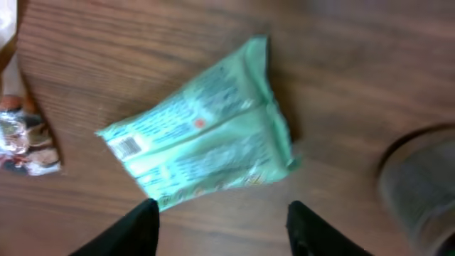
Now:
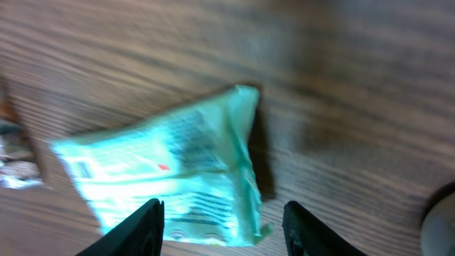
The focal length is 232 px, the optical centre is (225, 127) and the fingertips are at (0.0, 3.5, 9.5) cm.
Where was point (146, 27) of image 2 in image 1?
[159, 25]
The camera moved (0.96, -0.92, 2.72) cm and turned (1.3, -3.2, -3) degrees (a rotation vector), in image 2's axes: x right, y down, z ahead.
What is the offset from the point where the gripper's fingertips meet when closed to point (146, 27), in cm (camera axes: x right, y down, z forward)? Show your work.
Same point in image 1: (159, 25)
Lens distortion: small
With the camera's turn undone = (159, 25) rotated by (-1.3, 3.2, 3) degrees = (178, 30)
Disparity in x = 178 − 146 = 32 px
Pixels from centre = 178 − 225 = -47 px
Depth = (focal length × move right − pixels from centre × move ahead) ÷ disparity = (232 × 0.96 − (-47) × 2.72) ÷ 32 = (222.72 − (-127.84)) ÷ 32 = 350.56 ÷ 32 = 11.0 cm
Right of the camera = (x − centre x) × depth ÷ focal length = (146 − 225) × 11.0 ÷ 232 = -3.7 cm
Down from the camera = (y − centre y) × depth ÷ focal length = (27 − 127) × 11.0 ÷ 232 = -4.7 cm
Offset = (right, down, depth) − fingertips = (-3.7, -4.7, 11.0) − (0.0, 3.5, 9.5) = (-3.7, -8.2, 1.5) cm
Between the fingers? no
